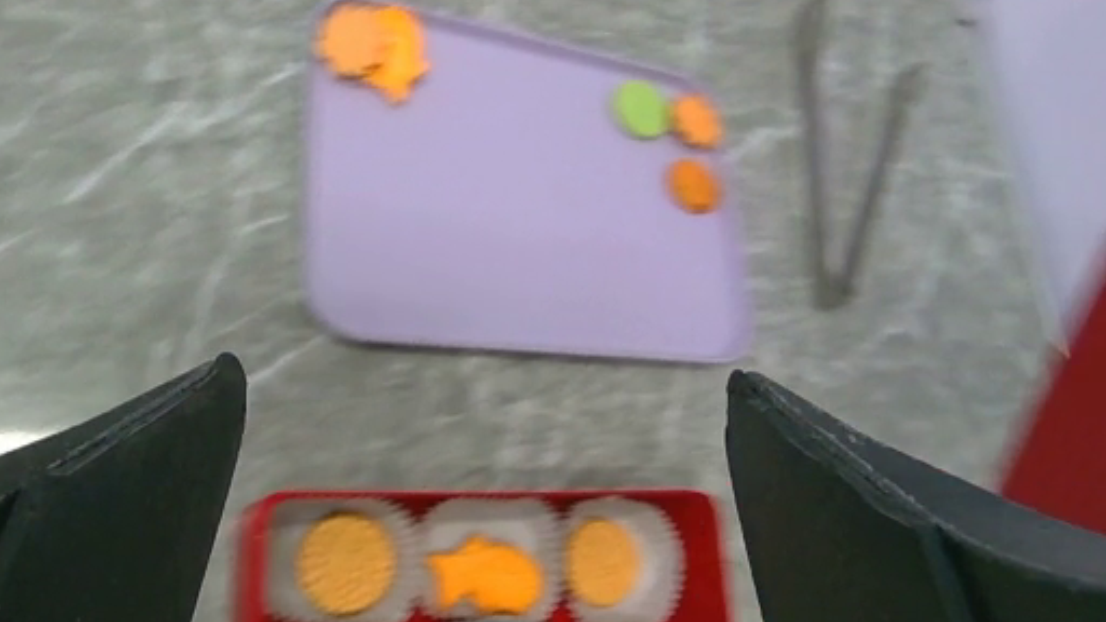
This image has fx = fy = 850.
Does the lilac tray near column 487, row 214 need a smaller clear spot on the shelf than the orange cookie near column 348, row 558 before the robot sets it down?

no

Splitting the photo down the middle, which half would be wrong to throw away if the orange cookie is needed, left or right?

left

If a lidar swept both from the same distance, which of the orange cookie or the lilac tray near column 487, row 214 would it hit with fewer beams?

the orange cookie

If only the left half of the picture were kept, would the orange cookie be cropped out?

no

